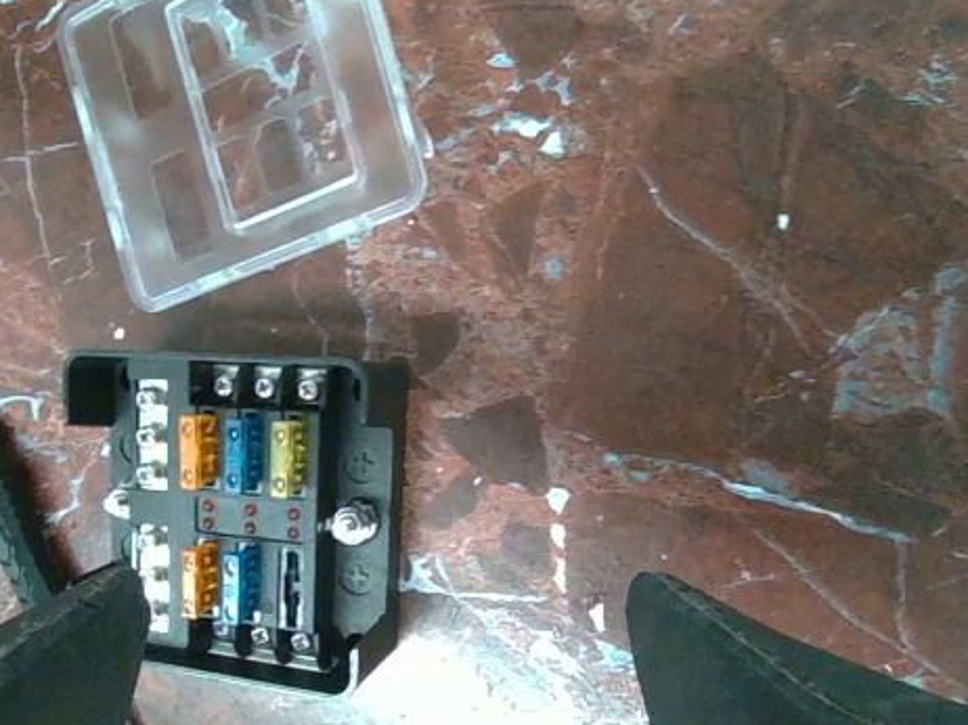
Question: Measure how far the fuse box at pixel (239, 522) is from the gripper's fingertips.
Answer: The fuse box at pixel (239, 522) is 7.6 centimeters away.

